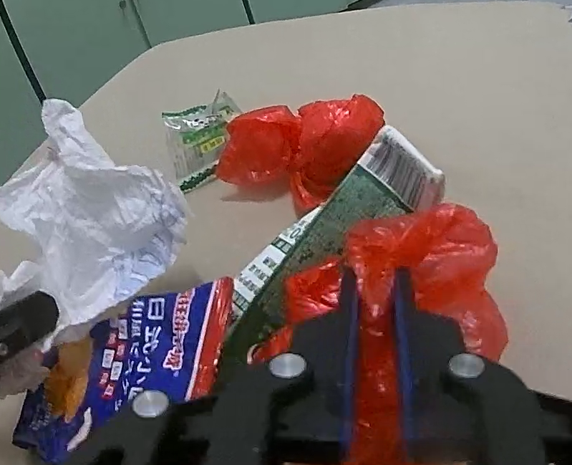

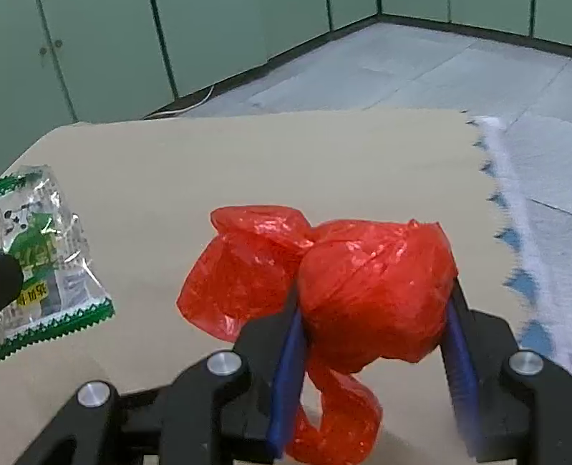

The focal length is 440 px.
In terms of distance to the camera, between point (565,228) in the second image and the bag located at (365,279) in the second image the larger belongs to point (565,228) in the second image.
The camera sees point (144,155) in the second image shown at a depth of 41.7 centimeters.
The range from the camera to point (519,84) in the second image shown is 144.6 centimeters.
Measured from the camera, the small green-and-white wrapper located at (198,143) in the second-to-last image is 29.2 centimeters away.
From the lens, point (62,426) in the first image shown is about 16.1 centimeters away.
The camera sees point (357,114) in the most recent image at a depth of 39.7 centimeters.
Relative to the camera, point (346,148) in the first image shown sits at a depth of 21.6 centimeters.
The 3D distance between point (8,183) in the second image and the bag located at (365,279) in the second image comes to 18.1 centimeters.
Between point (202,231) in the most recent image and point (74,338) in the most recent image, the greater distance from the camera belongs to point (202,231) in the most recent image.
